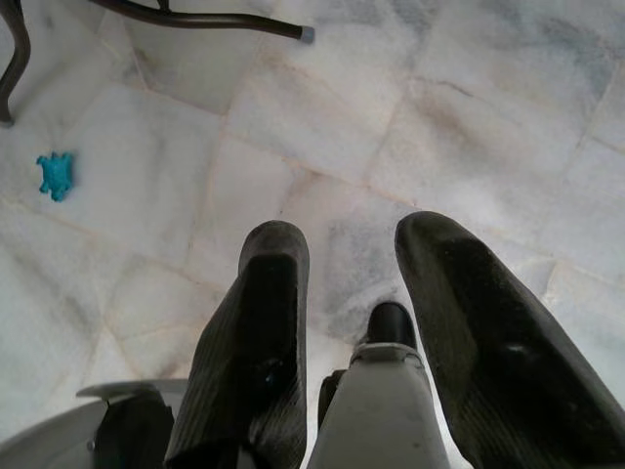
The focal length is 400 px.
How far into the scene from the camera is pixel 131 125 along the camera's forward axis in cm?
74.2

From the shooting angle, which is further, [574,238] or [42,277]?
[42,277]

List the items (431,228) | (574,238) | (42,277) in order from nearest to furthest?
(431,228) → (574,238) → (42,277)

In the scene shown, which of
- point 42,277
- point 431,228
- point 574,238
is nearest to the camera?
point 431,228

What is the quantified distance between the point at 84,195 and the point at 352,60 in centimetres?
55.4

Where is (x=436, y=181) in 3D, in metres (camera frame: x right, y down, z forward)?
(0.196, -0.079, 0.631)

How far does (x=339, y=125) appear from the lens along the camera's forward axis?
2.179ft

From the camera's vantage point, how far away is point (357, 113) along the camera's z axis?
2.165 feet

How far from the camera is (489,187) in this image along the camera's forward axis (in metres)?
0.618

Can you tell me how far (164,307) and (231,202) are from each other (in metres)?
0.222

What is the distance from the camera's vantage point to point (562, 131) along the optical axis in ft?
1.992

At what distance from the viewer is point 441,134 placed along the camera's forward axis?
2.080 ft

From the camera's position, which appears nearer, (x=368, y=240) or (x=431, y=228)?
(x=431, y=228)

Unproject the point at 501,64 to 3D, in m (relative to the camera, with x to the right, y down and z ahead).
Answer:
(0.300, -0.265, 0.627)

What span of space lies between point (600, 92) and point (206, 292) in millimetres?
707

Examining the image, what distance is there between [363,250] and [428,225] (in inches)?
21.87

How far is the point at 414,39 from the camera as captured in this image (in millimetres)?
653

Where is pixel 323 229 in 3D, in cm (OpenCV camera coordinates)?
(1.7, -0.3, 65.7)

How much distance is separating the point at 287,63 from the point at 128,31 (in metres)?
0.348

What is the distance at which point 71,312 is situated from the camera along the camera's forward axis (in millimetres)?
735

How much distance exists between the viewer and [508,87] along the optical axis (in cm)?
62.3

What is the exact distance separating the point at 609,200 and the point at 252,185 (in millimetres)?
561

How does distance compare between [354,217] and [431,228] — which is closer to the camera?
[431,228]
